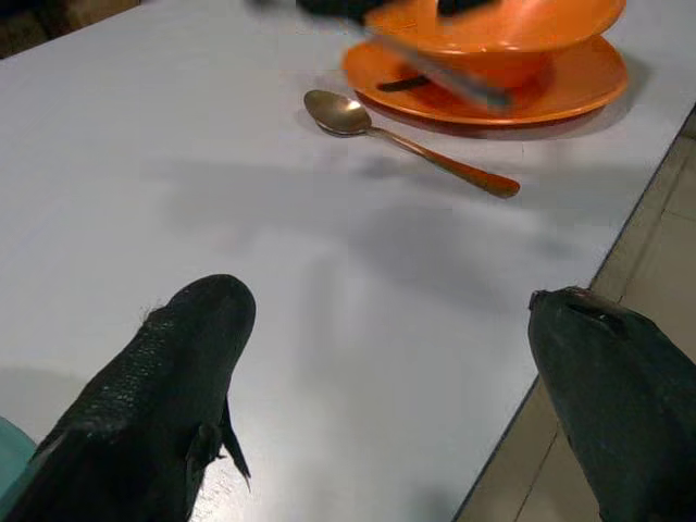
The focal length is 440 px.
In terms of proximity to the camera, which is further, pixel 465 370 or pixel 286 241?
pixel 286 241

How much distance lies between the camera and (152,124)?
0.405 metres

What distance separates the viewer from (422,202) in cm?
29.4

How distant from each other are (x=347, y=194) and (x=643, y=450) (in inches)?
10.18

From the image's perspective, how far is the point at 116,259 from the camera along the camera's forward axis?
29.3 cm

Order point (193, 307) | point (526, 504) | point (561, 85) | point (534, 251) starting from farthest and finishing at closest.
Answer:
point (526, 504), point (561, 85), point (534, 251), point (193, 307)

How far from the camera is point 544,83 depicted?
36.9 centimetres

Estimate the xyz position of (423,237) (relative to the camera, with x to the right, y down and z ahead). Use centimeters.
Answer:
(4.1, -1.4, 27.4)

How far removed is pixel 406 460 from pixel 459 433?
26 mm

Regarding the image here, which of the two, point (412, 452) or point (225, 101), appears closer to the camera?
point (412, 452)

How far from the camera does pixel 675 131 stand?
32.2 centimetres

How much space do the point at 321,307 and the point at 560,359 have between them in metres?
0.171

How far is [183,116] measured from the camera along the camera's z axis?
40.8 cm

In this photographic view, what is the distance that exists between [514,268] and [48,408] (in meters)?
0.257

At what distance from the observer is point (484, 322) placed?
0.229 metres

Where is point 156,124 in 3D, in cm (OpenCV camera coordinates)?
(-18.3, -12.5, 40.4)

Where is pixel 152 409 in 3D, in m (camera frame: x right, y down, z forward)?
(-0.028, 0.020, 0.061)

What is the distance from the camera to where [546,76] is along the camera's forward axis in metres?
0.377

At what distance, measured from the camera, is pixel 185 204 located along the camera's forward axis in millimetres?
322

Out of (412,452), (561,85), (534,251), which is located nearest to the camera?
(412,452)

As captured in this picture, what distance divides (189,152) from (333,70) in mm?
166

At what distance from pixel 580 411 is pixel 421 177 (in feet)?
0.804
